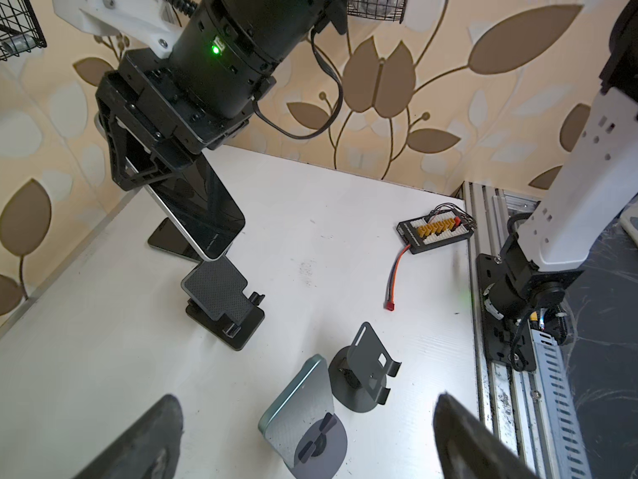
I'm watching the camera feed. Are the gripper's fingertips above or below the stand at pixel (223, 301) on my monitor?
below

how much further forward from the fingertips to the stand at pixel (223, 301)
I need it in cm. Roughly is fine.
around 24 cm

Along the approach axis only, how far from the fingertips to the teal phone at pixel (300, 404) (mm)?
around 93 mm

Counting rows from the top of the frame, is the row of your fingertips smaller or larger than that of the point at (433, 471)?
smaller

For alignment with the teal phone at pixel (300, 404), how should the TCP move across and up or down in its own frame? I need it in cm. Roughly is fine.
1 cm left / 13 cm down

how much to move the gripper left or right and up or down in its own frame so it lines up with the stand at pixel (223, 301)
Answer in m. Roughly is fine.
0.12 m left / 0.14 m down

